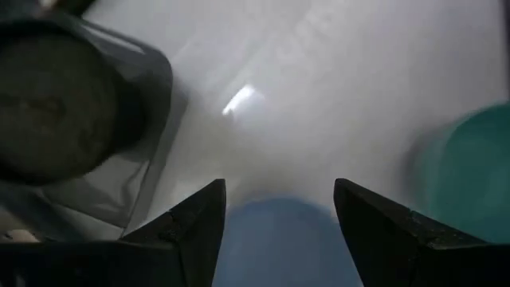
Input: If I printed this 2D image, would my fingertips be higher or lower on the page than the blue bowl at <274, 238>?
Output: higher
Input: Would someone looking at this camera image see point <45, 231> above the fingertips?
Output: no
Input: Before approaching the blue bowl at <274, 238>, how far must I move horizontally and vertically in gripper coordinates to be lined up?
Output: right 0.8 cm, down 13.8 cm
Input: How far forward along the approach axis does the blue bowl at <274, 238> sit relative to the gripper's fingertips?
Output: 13.7 cm
